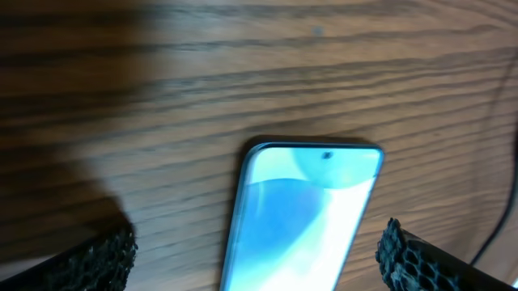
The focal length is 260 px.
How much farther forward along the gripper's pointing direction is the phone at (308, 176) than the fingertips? Approximately 2.7 cm
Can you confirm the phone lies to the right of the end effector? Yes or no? Yes
